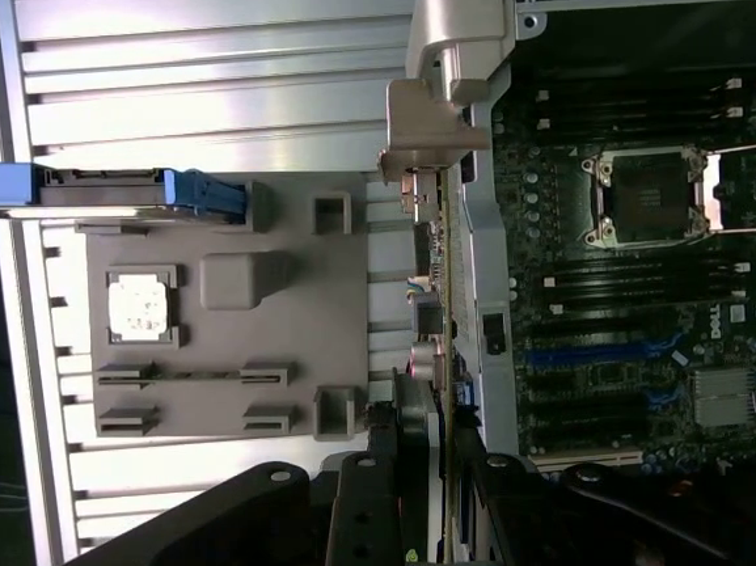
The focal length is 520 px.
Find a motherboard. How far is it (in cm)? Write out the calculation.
Location: (654, 194)
Edge pixels: (652, 79), (662, 471)
Size in the image = √((662 − 652)² + (471 − 79)²) = 392 px
Actual size ≈ 30.2 cm
Depth = focal length × actual size / size in the image = 520 × 30.2 / 392 = 40.1 cm
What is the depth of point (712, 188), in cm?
38.1
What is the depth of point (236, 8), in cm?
39.6
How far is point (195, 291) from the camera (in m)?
0.403
